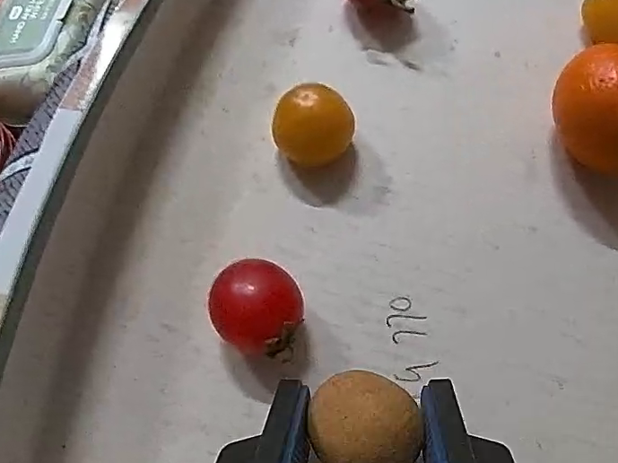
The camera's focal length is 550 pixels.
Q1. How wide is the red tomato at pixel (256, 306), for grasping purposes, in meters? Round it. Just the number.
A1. 0.02

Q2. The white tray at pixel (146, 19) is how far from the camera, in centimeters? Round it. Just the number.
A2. 13

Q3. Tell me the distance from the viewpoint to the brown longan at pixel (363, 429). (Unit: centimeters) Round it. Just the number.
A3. 11

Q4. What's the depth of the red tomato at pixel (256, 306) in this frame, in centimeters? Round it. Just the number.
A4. 12

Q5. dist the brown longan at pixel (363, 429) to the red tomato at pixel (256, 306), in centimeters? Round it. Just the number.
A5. 4

